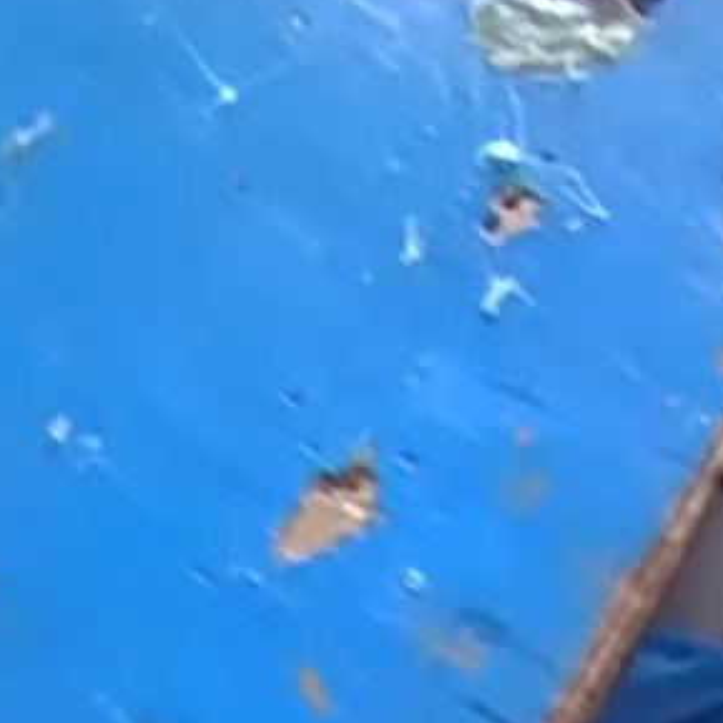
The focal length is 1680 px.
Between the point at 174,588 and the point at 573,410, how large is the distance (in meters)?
0.09

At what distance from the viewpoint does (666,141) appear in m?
0.39

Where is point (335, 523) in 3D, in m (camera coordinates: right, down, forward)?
(-0.005, 0.033, 0.346)

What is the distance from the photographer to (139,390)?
1.209 feet

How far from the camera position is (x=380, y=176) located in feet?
1.29

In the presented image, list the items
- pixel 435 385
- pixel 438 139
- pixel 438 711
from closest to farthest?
pixel 438 711, pixel 435 385, pixel 438 139

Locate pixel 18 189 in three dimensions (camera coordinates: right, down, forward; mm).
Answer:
(-80, -40, 403)

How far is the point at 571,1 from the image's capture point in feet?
1.37

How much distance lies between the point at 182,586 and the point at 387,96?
13.3 cm

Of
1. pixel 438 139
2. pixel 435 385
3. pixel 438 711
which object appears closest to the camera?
pixel 438 711

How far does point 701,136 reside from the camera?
38.8 cm

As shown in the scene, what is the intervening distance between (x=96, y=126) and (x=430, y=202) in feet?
0.28

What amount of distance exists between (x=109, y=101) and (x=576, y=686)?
18.7cm

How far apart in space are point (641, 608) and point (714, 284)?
0.257 feet

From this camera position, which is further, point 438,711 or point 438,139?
point 438,139

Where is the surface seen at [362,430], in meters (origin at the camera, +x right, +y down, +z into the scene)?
(0.000, 0.014, 0.357)

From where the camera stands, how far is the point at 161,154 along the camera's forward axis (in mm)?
406

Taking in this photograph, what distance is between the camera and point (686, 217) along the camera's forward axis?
14.80 inches

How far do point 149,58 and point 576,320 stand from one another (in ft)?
0.44

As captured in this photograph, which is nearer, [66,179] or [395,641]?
[395,641]

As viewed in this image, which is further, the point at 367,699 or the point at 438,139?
the point at 438,139

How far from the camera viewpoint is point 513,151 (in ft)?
1.28

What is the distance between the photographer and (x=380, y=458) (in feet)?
1.16
